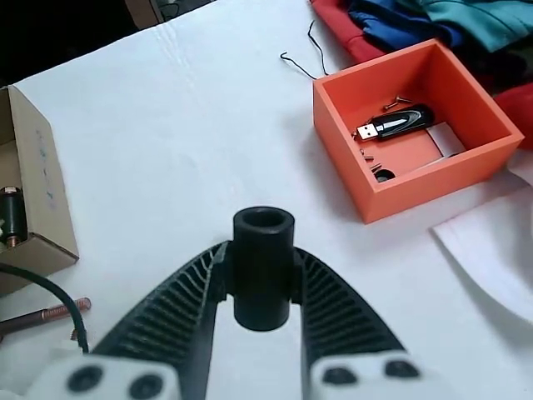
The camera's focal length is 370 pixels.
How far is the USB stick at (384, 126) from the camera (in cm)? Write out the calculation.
True span: about 6.0 cm
Edges: (357, 135), (432, 112)
Span in pixels = sqrt((432 - 357)^2 + (135 - 112)^2) = 78 px
Depth = focal length * true span / span in pixels = 370 * 6.0 / 78 = 28.5 cm
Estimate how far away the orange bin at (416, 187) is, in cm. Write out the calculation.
True span: about 10.9 cm
Edges: (389, 54), (443, 195)
Span in pixels = sqrt((443 - 389)^2 + (195 - 54)^2) = 151 px
Depth = focal length * true span / span in pixels = 370 * 10.9 / 151 = 26.7 cm
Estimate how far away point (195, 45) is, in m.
0.378
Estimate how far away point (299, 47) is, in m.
0.359
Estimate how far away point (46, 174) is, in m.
0.297
